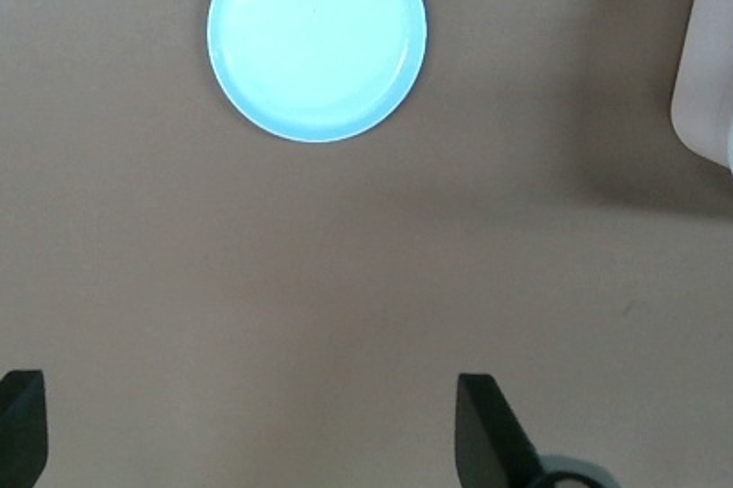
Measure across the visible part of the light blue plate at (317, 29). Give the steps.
Real span ≈ 18.5 cm
Opposite edges: (208, 31), (425, 31)
Span in pixels = 425 - 208 = 217 px
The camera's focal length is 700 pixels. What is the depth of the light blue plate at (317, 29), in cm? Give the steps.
Distance from the camera = focal length * real span / span in pixels = 700 * 18.5 / 217 = 59.7 cm
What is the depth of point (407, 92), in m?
0.621
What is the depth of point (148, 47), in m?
0.614
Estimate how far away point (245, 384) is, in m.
0.680
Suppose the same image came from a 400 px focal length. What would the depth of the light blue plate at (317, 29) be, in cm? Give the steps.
Distance from the camera = focal length * real span / span in pixels = 400 * 18.5 / 217 = 34.1 cm
